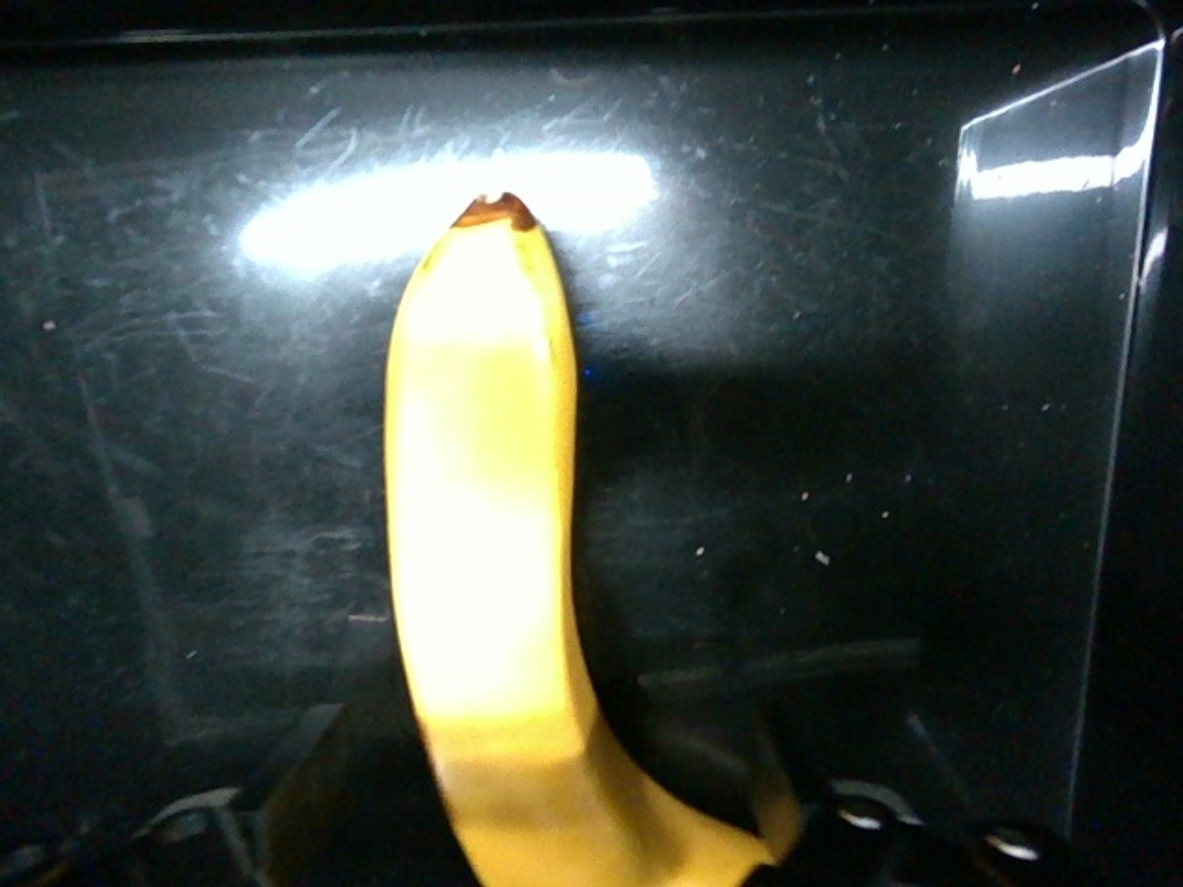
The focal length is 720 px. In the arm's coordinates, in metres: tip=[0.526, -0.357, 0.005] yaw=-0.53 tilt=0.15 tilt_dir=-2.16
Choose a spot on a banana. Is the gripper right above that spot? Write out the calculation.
Banana: pixel (487, 575)
Going straight down, the gripper lands at: (552, 722)
Offset right in the picture: about -0.008 m
Offset up in the picture: about 0.046 m
Picture right, in the arm's axes = (cos(yaw), sin(yaw)) = (cos(-0.53), sin(-0.53)) = (0.863, -0.506)
Picture up, in the arm's axes = (-sin(yaw), cos(yaw)) = (0.506, 0.863)
Move = offset right * picture right + offset up * picture up = -0.008 * (0.863, -0.506) + 0.046 * (0.506, 0.863) = (0.016, 0.044) m
New position = tip + move = (0.526, -0.357) + (0.016, 0.044) = (0.542, -0.313) m
Distance to move = sqrt(0.016^2 + 0.044^2) = 0.047 m
Lined up (within 0.02 m)? 0.047 >= 0.02, so no
